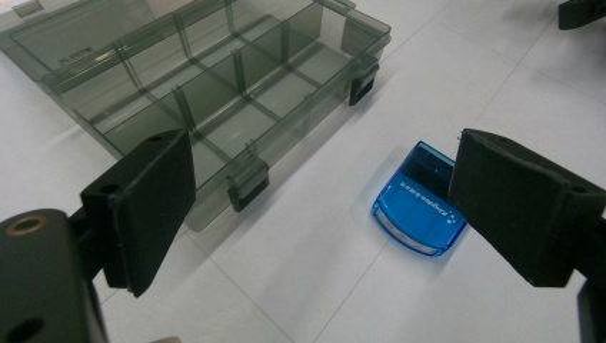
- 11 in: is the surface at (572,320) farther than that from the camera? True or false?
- False
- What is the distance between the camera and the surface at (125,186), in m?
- In this image, the depth of the surface at (125,186) is roughly 0.06 m.
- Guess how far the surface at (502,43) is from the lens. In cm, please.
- The surface at (502,43) lies at roughly 30 cm from the camera.
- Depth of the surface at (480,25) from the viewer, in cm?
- From where the picture was taken, the surface at (480,25) is about 32 cm away.
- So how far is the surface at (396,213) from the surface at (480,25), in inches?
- The distance separating the surface at (396,213) and the surface at (480,25) is roughly 10 in.
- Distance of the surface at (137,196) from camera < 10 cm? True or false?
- True
